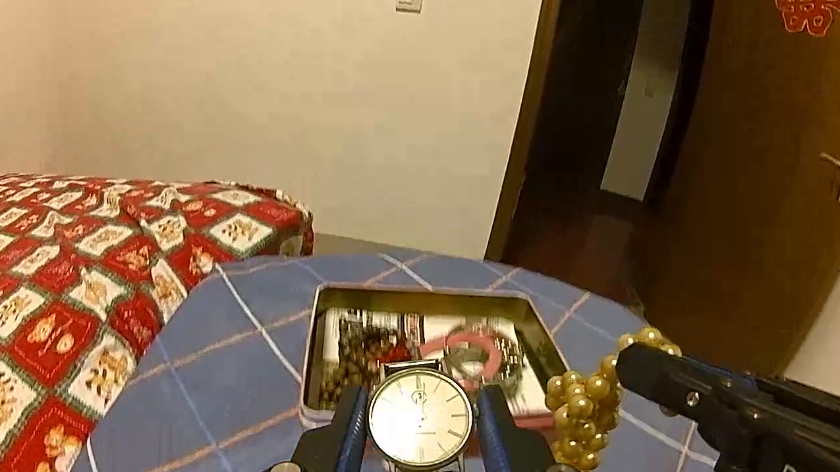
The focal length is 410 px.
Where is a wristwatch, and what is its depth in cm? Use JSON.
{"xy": [421, 415], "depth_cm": 11.1}
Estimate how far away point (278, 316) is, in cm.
35.9
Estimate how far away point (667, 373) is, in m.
0.12
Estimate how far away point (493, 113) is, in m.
1.29
